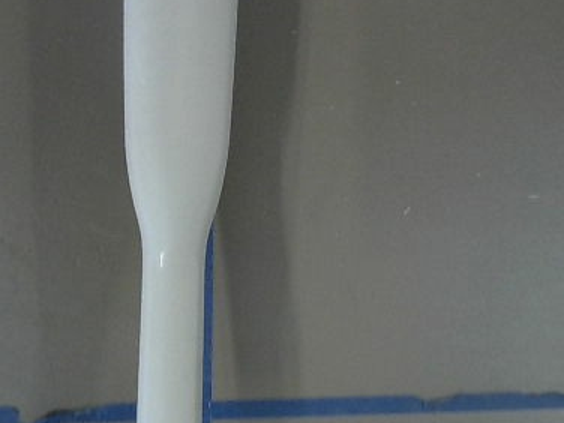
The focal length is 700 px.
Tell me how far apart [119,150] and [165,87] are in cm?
6.2

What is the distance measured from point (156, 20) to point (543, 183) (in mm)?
195

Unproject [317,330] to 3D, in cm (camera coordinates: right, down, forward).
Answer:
(1.6, 5.6, 32.5)

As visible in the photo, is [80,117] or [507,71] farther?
[507,71]

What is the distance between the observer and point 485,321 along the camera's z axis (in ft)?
1.118

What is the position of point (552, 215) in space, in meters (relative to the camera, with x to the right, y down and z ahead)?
(0.124, 0.002, 0.338)

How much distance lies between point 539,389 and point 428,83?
161mm

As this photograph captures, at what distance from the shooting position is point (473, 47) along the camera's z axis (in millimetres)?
318

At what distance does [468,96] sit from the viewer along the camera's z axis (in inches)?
12.64

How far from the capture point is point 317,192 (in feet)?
1.031

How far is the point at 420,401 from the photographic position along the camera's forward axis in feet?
1.120

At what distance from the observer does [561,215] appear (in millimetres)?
339

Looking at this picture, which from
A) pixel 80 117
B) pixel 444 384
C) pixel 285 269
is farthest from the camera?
pixel 444 384

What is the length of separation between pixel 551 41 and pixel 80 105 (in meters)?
0.206

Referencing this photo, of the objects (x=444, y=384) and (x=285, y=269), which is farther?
(x=444, y=384)

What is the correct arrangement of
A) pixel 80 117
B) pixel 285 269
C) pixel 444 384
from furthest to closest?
1. pixel 444 384
2. pixel 285 269
3. pixel 80 117

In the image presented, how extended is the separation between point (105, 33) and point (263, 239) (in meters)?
0.110

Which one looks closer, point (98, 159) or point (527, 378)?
point (98, 159)

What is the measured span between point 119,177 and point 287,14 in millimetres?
98

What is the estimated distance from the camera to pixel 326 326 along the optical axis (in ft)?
1.067

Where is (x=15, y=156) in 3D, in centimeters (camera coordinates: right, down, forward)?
(-11.2, -2.3, 28.6)

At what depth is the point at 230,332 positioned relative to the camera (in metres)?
0.317

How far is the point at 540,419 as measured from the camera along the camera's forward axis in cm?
35.5
